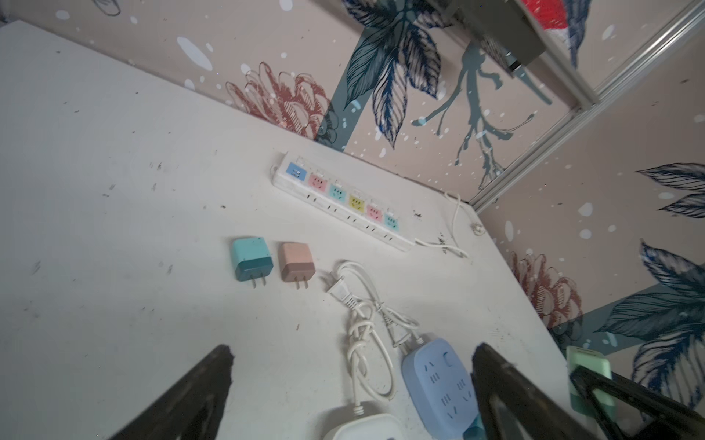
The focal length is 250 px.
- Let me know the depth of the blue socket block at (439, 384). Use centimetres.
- The depth is 33.1 cm.
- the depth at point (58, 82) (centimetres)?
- Somewhere near 34.6 cm.
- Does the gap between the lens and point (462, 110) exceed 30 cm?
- yes
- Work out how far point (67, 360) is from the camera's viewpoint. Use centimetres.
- Maybe 19.9 cm.
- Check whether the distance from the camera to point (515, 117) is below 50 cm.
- no
